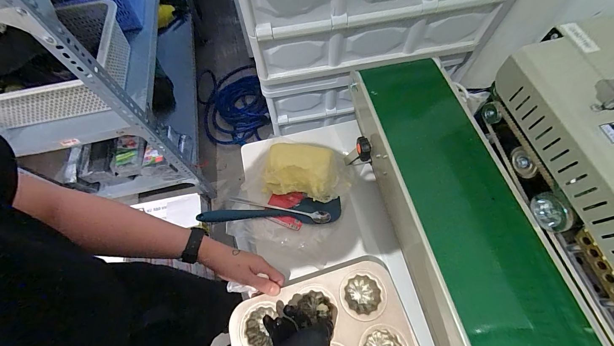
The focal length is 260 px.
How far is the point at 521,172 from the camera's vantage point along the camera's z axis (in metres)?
0.365

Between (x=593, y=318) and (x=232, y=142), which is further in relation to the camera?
(x=232, y=142)

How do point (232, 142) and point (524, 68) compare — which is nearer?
point (524, 68)

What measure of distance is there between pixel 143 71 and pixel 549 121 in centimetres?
126.7

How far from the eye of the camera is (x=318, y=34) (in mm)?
504

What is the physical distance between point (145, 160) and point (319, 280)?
906 mm

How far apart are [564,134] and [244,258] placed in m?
0.432

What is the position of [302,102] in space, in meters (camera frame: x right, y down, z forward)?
(-0.011, -0.187, 0.700)

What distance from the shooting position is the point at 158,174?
1.078 meters

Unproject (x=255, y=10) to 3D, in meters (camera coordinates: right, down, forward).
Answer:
(-0.087, -0.277, 0.452)

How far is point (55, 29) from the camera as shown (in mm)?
528

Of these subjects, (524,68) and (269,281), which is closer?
(524,68)

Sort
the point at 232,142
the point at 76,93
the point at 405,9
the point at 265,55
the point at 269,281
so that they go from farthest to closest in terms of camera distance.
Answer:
the point at 232,142, the point at 76,93, the point at 265,55, the point at 405,9, the point at 269,281

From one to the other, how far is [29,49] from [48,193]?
65.9 cm

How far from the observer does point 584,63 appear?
0.300 m

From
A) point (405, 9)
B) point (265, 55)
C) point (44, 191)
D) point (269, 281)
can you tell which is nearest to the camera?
point (44, 191)

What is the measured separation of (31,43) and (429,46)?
3.199ft

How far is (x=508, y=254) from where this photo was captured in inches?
21.43

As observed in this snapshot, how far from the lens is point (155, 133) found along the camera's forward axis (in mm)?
864

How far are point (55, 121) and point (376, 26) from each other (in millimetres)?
926

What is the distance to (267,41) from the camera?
19.69 inches

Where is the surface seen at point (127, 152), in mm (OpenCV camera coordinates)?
(-714, -80, 1053)

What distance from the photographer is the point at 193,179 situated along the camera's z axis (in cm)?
114.8
